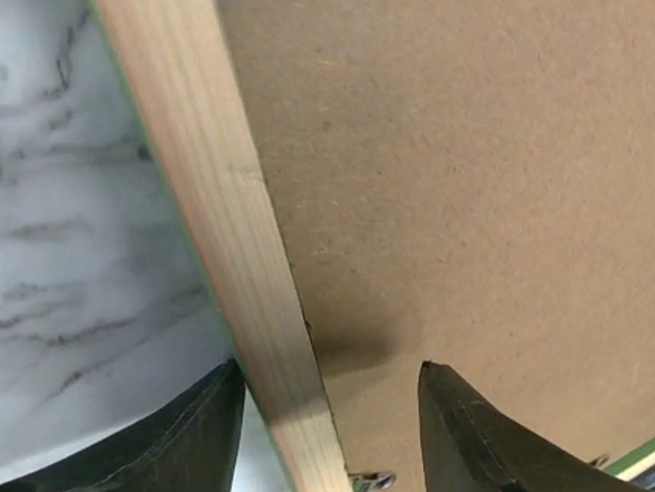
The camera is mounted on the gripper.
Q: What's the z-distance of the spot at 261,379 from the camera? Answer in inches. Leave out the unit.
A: 5.2
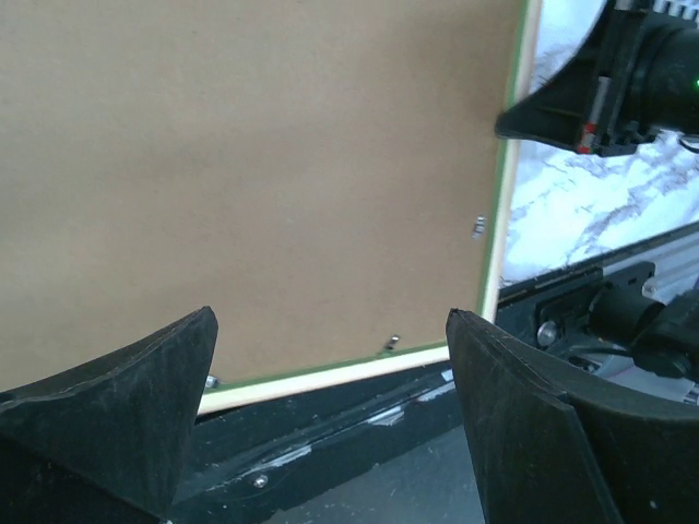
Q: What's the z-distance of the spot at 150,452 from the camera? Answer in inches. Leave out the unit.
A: 3.9
